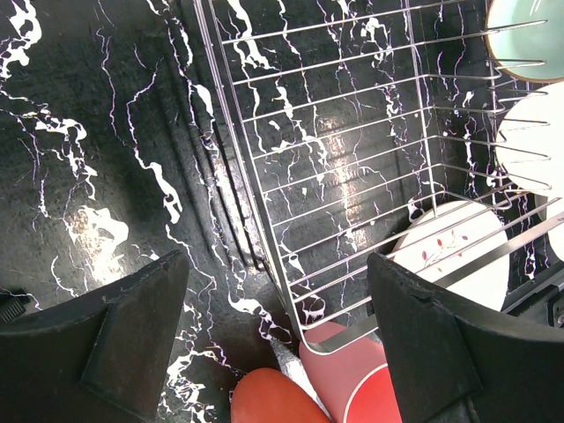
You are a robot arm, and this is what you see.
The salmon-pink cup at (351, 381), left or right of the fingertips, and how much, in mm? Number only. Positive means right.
55
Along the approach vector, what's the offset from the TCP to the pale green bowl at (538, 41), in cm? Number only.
28
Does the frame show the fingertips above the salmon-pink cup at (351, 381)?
yes
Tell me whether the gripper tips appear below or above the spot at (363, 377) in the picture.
above
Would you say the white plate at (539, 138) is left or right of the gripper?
right
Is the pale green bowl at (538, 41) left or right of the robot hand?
right
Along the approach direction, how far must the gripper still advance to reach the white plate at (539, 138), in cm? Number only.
22
